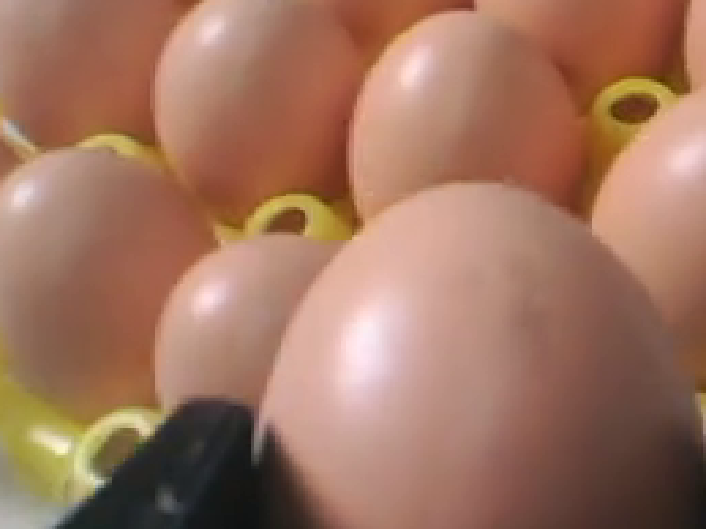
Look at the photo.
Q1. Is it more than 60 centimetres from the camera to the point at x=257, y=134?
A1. no

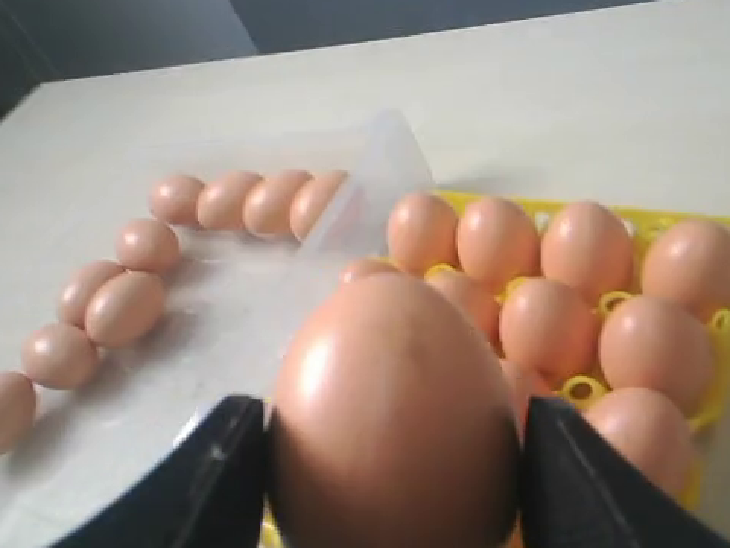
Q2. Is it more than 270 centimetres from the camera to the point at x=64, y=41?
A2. no

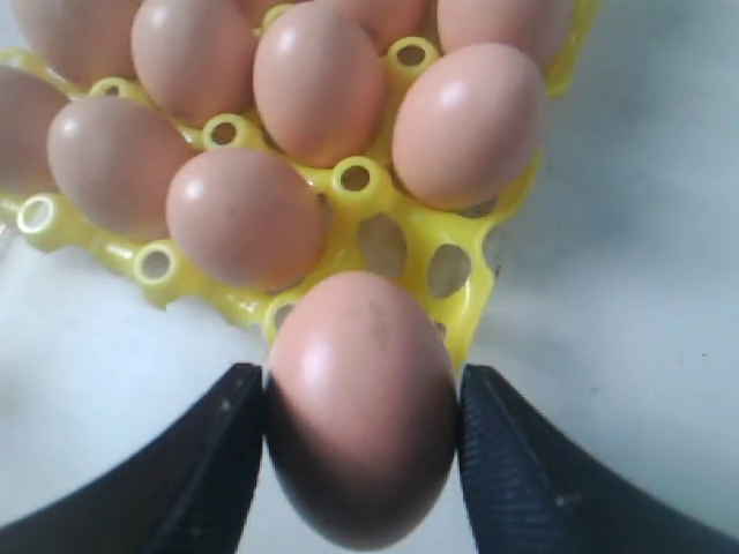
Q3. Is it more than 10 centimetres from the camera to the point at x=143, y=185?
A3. yes

